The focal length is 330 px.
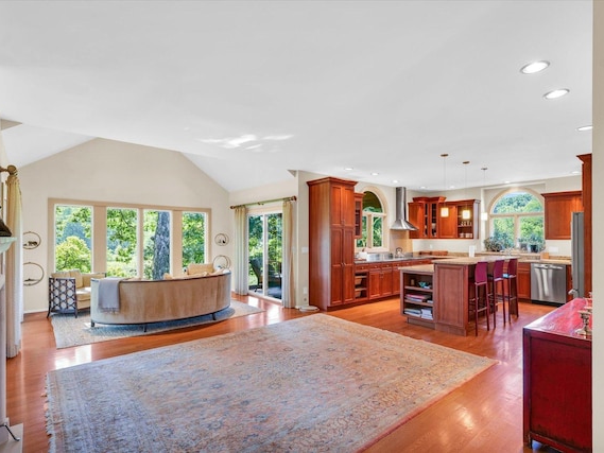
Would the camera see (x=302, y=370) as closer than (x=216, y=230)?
Yes

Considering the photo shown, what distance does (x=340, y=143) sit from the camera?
4.57 m

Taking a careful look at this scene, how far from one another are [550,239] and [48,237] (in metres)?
10.0

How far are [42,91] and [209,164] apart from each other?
4.96 meters

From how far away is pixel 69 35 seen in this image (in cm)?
209

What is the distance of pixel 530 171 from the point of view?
20.4ft

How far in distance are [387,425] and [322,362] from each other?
1281 mm

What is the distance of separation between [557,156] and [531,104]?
274 centimetres

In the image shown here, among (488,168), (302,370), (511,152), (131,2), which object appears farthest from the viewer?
(488,168)

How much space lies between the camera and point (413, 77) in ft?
8.57

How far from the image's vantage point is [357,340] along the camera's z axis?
14.3 feet

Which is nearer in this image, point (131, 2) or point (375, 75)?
point (131, 2)

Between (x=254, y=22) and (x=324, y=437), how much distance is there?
2.71 m

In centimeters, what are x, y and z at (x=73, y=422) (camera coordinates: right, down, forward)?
(-170, 147, 253)

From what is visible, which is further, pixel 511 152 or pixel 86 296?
pixel 86 296

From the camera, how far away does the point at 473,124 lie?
3673 mm

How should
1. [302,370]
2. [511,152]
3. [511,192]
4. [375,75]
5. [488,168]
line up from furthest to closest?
[511,192]
[488,168]
[511,152]
[302,370]
[375,75]

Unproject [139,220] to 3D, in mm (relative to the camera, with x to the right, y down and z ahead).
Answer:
(-3610, -142, 7505)

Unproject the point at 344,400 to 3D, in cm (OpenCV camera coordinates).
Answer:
(36, 146, 278)

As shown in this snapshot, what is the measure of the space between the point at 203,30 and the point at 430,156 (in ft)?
13.5

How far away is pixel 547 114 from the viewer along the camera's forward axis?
10.9 feet

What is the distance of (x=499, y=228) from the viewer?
313 inches

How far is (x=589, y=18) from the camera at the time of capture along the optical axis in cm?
182
